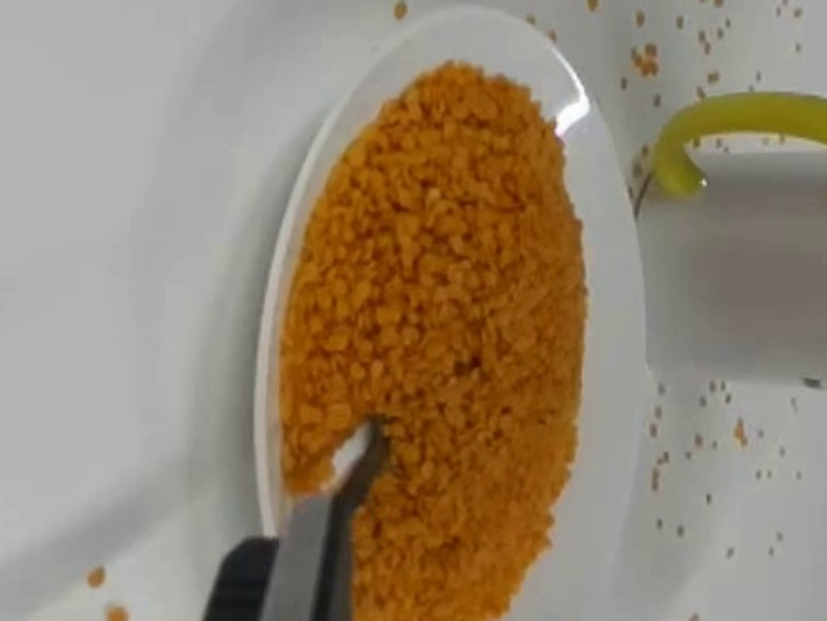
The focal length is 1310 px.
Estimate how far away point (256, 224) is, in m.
0.280
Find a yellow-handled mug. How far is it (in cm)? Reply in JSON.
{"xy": [806, 264], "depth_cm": 40.7}
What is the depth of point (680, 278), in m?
0.432
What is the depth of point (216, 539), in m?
0.275
